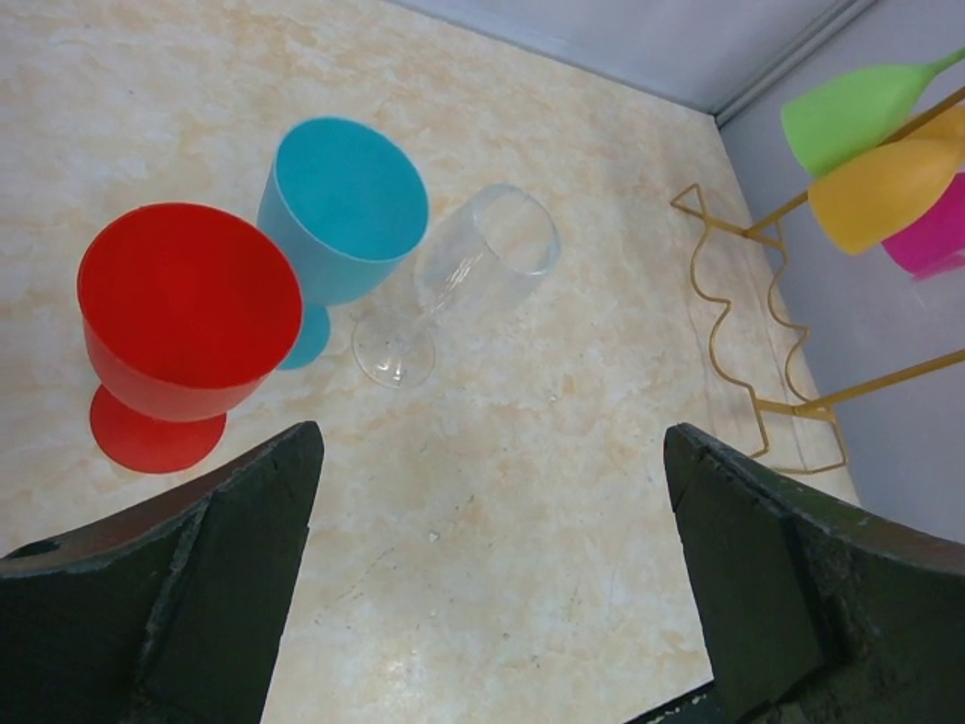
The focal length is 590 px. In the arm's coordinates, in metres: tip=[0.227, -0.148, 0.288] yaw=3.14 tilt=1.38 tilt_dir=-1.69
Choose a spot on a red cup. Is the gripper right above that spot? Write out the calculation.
Red cup: pixel (189, 294)
Spot straight below the gripper: (273, 569)
Gap right in the image ≈ -0.081 m
Gap up in the image ≈ 0.107 m
Image right, in the arm's axes = (cos(yaw), sin(yaw)) = (cos(3.14), sin(3.14)) = (-1.000, 0.002)
Image up, in the arm's axes = (-sin(yaw), cos(yaw)) = (-0.002, -1.000)
Move = gap right * image right + gap up * image up = -0.081 * (-1.000, 0.002) + 0.107 * (-0.002, -1.000) = (0.081, -0.107) m
Target = tip + move = (0.227, -0.148) + (0.081, -0.107) = (0.308, -0.255) m
Length of the move = sqrt(0.081^2 + (-0.107)^2) = 0.134 m
Lined up (within 0.02 m)? 0.134 >= 0.02, so no
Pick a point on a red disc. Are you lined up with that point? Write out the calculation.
Red disc: pixel (142, 444)
Spot straight below the gripper: (273, 569)
Gap right in the image ≈ -0.088 m
Gap up in the image ≈ 0.064 m
Image right, in the arm's axes = (cos(yaw), sin(yaw)) = (cos(3.14), sin(3.14)) = (-1.000, 0.002)
Image up, in the arm's axes = (-sin(yaw), cos(yaw)) = (-0.002, -1.000)
Move = gap right * image right + gap up * image up = -0.088 * (-1.000, 0.002) + 0.064 * (-0.002, -1.000) = (0.088, -0.064) m
Target = tip + move = (0.227, -0.148) + (0.088, -0.064) = (0.315, -0.212) m
Length of the move = sqrt(0.088^2 + (-0.064)^2) = 0.109 m
Lined up (within 0.02 m)? 0.109 >= 0.02, so no
